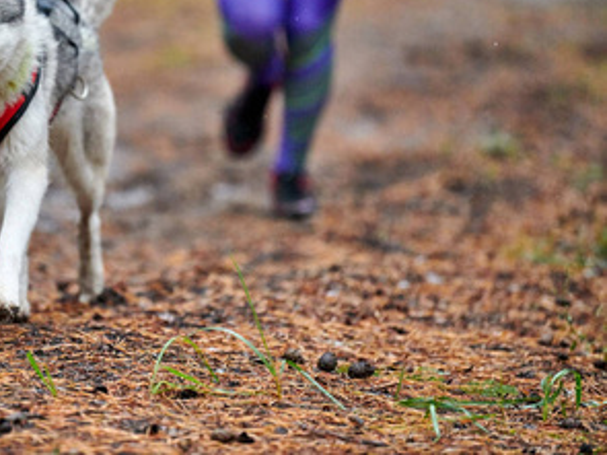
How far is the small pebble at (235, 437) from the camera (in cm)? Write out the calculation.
Edges: (210, 437), (253, 437)
Real size ~ 9.7 cm
Size in the image = 253 - 210 = 43 px
Focal length ~ 1950 px
Depth = focal length * real size / size in the image = 1950 * 9.7 / 43 = 439.9 cm
